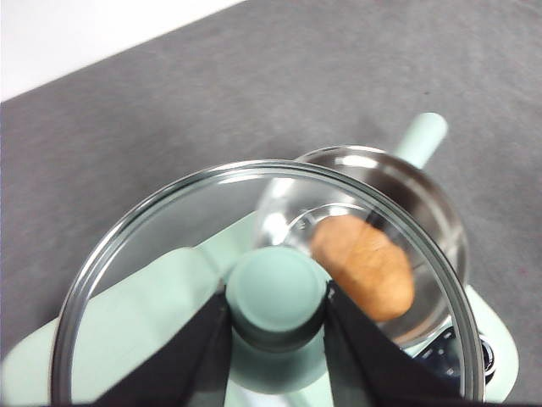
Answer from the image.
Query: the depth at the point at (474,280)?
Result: 41.9 cm.
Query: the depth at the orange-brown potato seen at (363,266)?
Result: 27.0 cm.
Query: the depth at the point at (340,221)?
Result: 26.0 cm.
